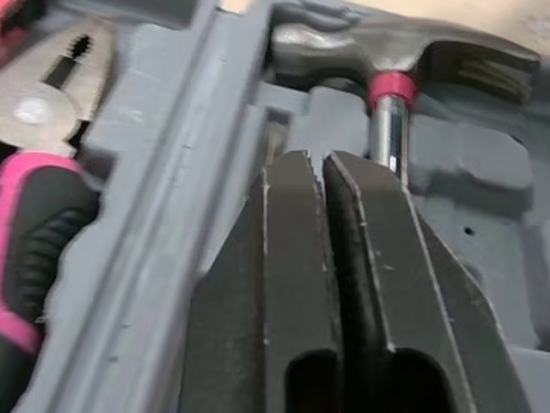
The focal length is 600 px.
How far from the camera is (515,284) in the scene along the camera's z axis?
138 millimetres

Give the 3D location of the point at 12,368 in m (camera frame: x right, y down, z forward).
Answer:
(-0.044, 0.027, 0.102)

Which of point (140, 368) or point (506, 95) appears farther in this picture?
point (506, 95)

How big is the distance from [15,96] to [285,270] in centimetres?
10.6

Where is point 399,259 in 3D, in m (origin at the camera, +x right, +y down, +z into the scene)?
(0.014, 0.006, 0.066)

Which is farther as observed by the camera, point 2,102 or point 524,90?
point 524,90

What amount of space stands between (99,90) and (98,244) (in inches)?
1.99

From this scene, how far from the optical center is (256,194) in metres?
0.090

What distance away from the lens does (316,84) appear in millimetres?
175

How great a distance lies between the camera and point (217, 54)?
6.55 inches

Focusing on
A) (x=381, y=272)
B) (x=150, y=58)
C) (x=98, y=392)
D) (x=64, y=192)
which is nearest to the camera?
(x=381, y=272)

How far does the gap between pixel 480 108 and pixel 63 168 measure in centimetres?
12.1

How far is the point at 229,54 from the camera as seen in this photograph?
0.166m

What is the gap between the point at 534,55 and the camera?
178 mm

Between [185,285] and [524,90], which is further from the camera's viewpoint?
[524,90]

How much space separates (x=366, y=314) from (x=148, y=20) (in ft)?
0.487

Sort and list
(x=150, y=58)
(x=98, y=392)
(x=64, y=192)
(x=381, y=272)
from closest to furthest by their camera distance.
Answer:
(x=381, y=272) < (x=98, y=392) < (x=64, y=192) < (x=150, y=58)

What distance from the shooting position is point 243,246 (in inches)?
3.09

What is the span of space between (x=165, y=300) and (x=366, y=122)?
0.078 metres

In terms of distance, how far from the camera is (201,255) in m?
0.122

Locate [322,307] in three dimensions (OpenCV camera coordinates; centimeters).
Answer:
(0.5, 1.0, 6.1)

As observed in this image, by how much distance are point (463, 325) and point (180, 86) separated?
112 millimetres

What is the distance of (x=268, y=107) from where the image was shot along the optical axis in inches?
6.25
